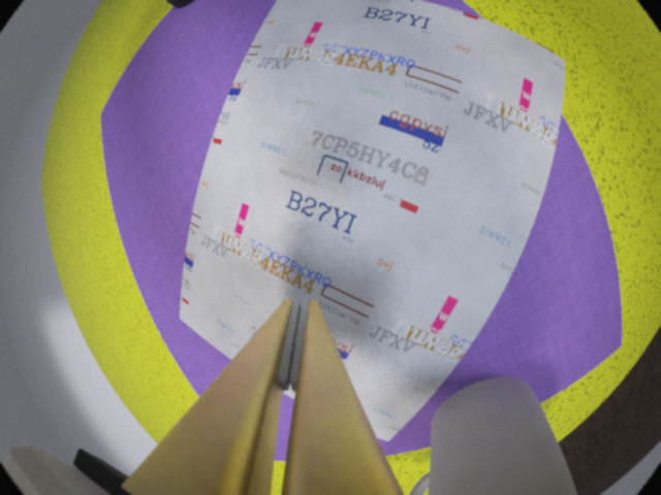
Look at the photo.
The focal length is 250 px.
Please report the distance between the lens and the mug at pixel (491, 440). Measure in m. Format: JSON
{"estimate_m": 0.073}
From the camera, how far is point (123, 271)? Measure in m. Format: JSON
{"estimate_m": 0.225}
What is the distance between the camera and point (334, 24)? Measure in m. Format: JSON
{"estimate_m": 0.112}
depth from camera for point (530, 298)
Measure in m. Format: JSON
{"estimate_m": 0.103}
Depth of point (505, 169) from the viewer? Measure in m. Format: JSON
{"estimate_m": 0.099}
Is point (464, 102) less than 0.2 m from the camera? Format: JSON
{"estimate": true}
